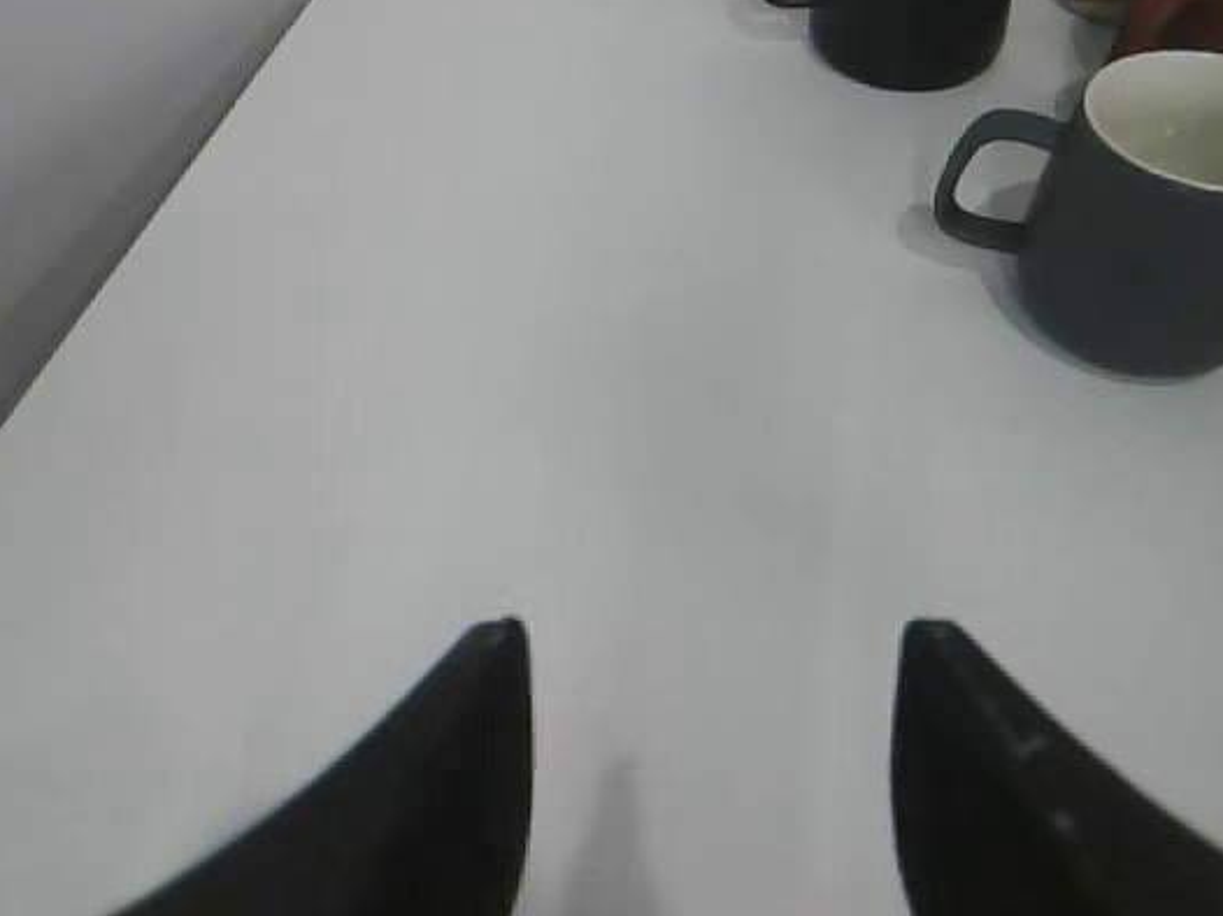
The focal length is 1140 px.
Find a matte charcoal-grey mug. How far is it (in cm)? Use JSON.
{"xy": [1161, 242], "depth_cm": 35.5}
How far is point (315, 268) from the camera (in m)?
0.428
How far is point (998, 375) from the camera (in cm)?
39.7
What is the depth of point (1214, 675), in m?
0.320
